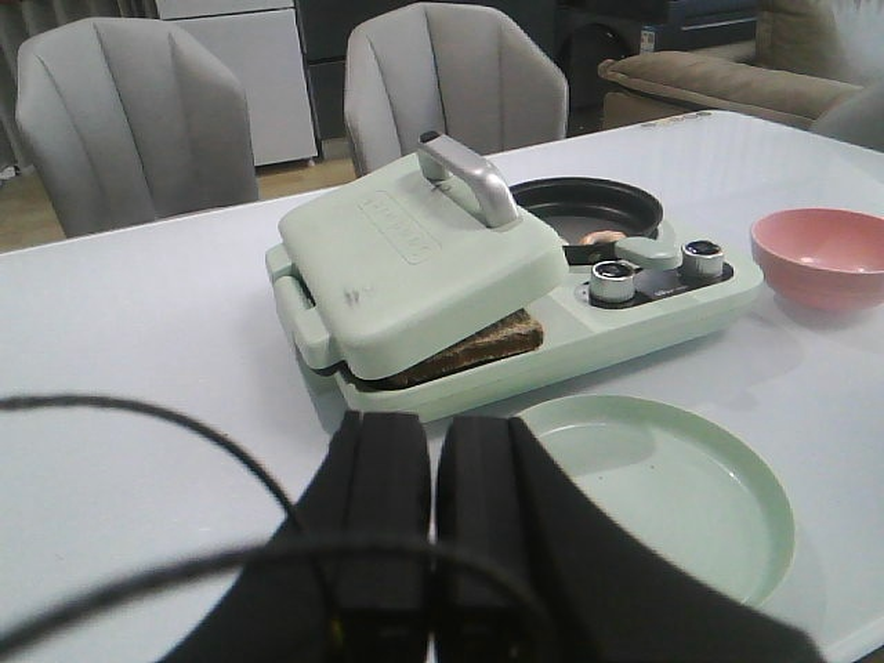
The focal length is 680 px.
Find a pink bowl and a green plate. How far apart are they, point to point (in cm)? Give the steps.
Pink bowl: pixel (821, 279), depth: about 54.2 cm
Green plate: pixel (665, 470), depth: about 43.4 cm
Difference in the image plane: about 20.2 cm
Depth difference = 54.2 - 43.4 = 10.8 cm
Straight-line distance = sqrt(difference in the image plane^2 + depth difference^2) = sqrt(20.2^2 + 10.8^2) = 22.9 cm
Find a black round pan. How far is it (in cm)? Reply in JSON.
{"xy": [582, 206], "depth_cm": 68.9}
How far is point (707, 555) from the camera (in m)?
0.376
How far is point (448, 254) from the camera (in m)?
0.462
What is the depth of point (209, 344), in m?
0.612
